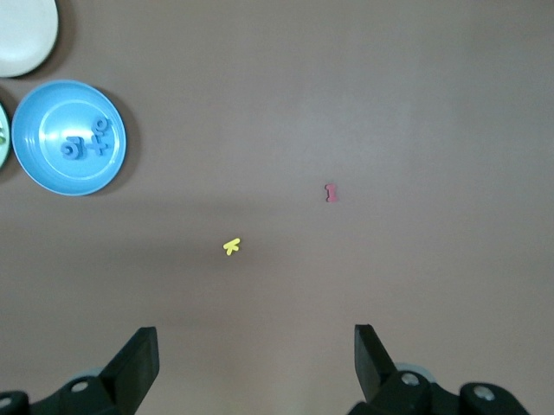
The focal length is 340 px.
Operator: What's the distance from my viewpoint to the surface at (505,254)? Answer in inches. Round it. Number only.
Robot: 25
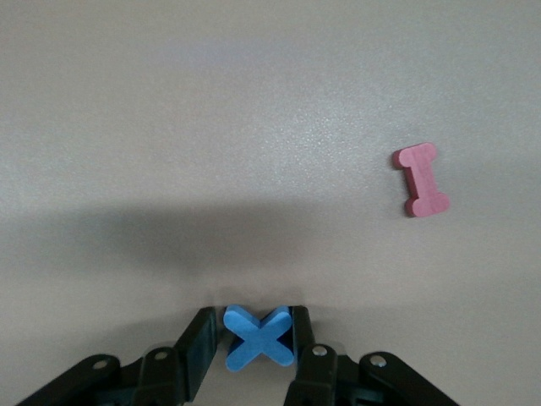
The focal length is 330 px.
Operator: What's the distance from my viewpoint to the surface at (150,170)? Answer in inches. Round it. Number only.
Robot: 6
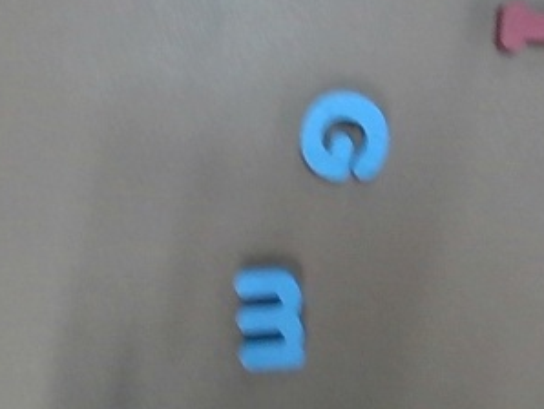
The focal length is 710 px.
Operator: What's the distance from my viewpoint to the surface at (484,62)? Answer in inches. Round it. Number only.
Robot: 10
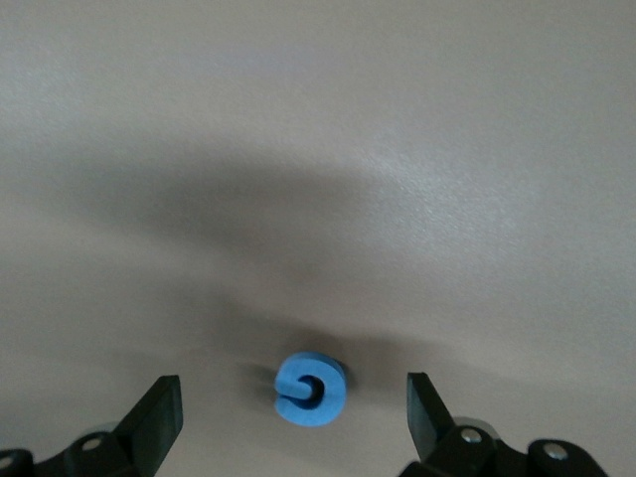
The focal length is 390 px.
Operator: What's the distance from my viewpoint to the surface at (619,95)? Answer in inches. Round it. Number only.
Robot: 6
